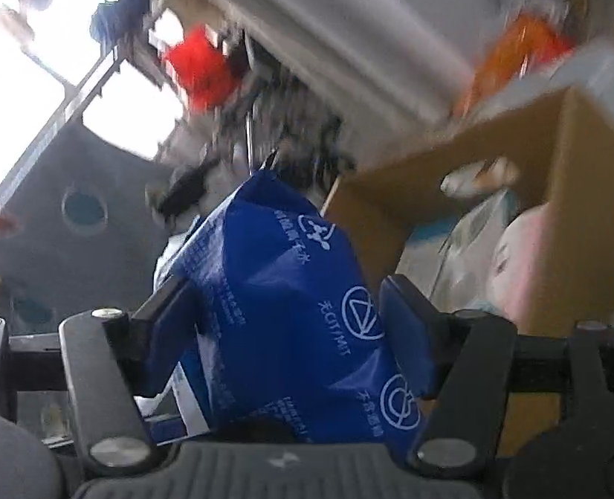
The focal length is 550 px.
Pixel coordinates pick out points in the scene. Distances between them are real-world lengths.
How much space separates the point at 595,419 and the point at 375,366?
2.67 inches

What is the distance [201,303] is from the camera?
13.1 cm

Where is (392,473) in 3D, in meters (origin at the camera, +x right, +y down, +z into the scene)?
(0.009, 0.025, 0.057)

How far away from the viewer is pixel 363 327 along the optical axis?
128 mm

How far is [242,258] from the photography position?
0.433 feet

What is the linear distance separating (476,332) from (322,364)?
41mm

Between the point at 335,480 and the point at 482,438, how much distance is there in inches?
0.78

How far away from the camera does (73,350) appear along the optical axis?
8.6 centimetres

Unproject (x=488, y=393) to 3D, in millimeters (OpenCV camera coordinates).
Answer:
(26, 21, 75)

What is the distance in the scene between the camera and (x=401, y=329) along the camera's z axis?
0.121m

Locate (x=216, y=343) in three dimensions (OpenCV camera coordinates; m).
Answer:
(-0.021, 0.022, 0.128)

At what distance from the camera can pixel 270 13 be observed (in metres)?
1.962

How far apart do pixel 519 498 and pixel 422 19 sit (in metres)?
1.933

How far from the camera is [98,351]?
88 millimetres

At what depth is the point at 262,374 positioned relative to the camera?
4.98 inches

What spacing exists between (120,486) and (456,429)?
40 mm

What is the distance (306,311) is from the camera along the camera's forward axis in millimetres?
129
